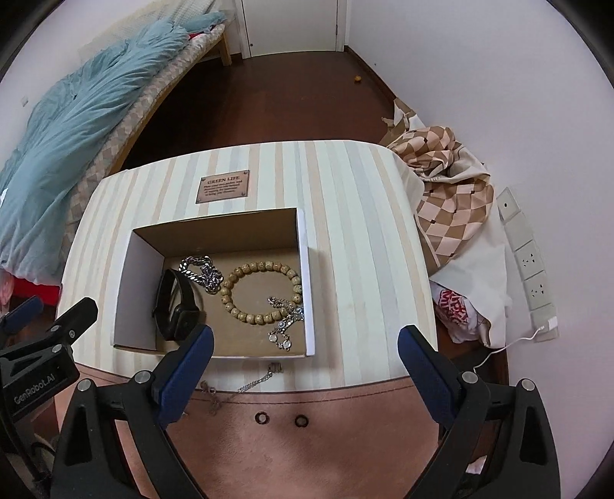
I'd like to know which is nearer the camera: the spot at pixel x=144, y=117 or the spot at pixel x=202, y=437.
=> spot at pixel x=202, y=437
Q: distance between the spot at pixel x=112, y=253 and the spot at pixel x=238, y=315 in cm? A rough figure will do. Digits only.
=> 23
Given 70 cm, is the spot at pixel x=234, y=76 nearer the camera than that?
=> Nope
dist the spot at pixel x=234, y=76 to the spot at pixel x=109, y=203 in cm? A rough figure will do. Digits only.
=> 171
